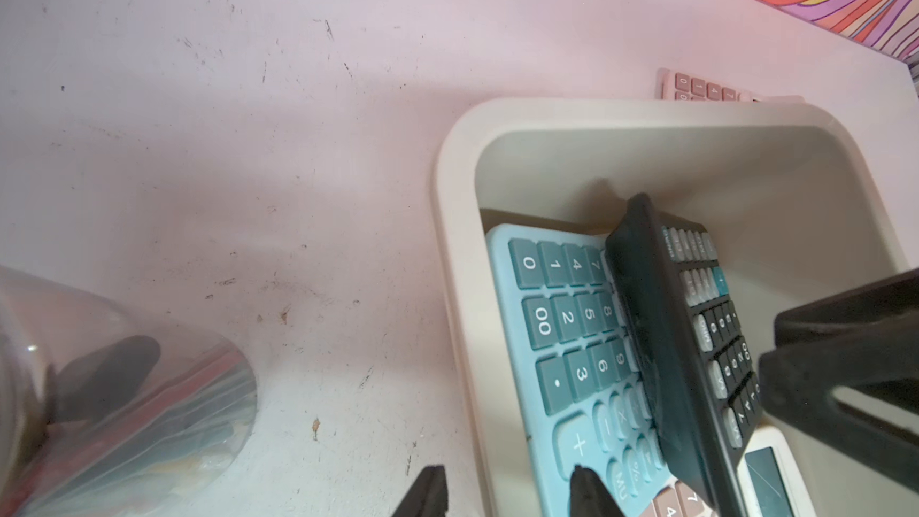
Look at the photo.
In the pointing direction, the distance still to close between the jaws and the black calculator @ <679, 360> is 5 cm.
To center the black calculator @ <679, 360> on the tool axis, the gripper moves 7 cm right and 0 cm up.
